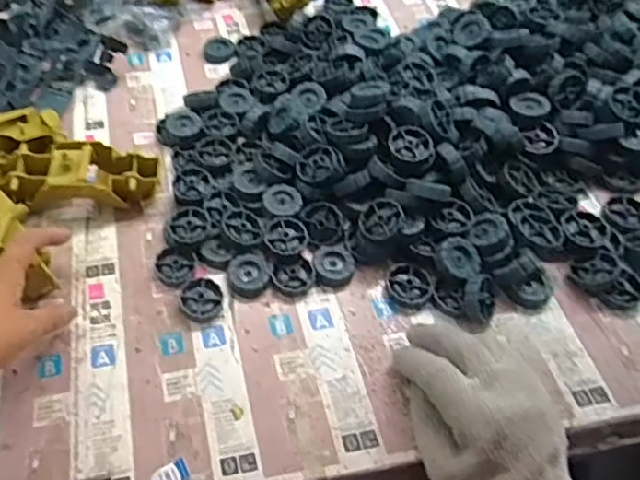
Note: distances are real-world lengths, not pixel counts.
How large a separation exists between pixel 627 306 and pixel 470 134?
0.664 feet

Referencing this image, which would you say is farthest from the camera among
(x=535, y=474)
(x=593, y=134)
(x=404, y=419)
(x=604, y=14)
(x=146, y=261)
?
(x=604, y=14)

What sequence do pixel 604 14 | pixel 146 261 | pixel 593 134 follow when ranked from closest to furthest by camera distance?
pixel 146 261
pixel 593 134
pixel 604 14

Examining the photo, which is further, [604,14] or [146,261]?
[604,14]

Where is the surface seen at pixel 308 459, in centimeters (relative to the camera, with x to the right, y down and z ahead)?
(-1.3, 16.6, 48.0)

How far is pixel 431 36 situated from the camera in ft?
2.35

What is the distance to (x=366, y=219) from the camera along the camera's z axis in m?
0.57

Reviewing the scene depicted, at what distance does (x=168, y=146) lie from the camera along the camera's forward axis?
2.066 feet

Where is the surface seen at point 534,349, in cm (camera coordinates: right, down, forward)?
(17.5, 9.0, 55.5)

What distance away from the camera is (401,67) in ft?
2.19

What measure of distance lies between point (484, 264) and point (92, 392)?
0.36 meters

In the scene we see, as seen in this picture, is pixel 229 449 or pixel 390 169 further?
pixel 390 169

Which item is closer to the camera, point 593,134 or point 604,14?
point 593,134

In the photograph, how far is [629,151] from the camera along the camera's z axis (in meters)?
0.65

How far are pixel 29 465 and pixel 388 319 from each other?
31.7cm

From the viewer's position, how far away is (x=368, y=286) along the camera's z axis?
57.1cm

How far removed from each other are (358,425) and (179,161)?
310 millimetres

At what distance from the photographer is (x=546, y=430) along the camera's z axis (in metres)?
0.48

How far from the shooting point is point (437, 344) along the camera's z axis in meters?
0.50

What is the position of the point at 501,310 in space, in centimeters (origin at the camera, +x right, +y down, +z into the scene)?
(15.5, 6.0, 57.5)

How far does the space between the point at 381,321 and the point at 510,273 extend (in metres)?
0.12

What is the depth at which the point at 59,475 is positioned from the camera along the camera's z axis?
0.45 meters

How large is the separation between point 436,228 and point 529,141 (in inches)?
5.87
